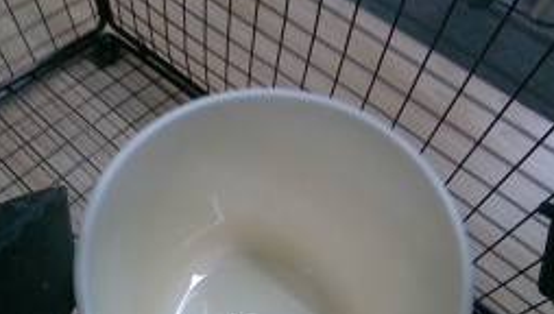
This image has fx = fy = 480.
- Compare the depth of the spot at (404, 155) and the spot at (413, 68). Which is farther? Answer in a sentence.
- The spot at (413, 68) is deeper.
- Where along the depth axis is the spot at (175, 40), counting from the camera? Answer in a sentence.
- The depth is 10.4 inches.
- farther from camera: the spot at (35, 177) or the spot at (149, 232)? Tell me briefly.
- The spot at (35, 177), by depth.
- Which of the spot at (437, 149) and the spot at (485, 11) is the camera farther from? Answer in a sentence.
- The spot at (485, 11) lies farther out.
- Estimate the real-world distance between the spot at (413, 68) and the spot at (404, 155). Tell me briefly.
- 6.7 inches or so.
